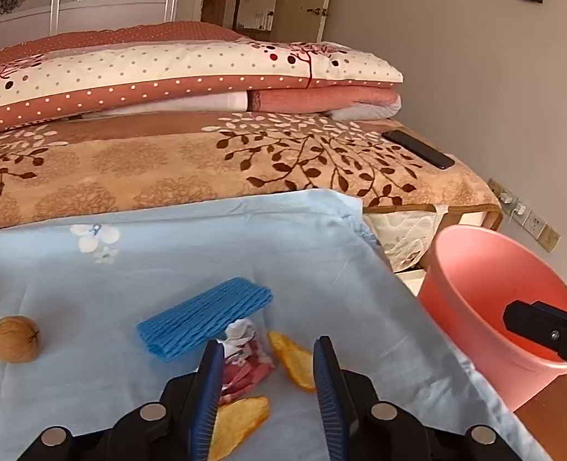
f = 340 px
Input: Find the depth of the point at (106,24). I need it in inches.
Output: roughly 72.9 in
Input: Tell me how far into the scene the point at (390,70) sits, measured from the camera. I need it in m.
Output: roughly 0.668 m
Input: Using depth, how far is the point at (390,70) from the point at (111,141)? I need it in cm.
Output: roughly 58.2 cm
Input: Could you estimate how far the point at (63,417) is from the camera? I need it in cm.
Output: roughly 15.0 cm
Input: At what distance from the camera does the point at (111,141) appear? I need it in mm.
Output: roughly 442 mm
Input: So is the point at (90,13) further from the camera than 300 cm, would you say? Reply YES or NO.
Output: NO
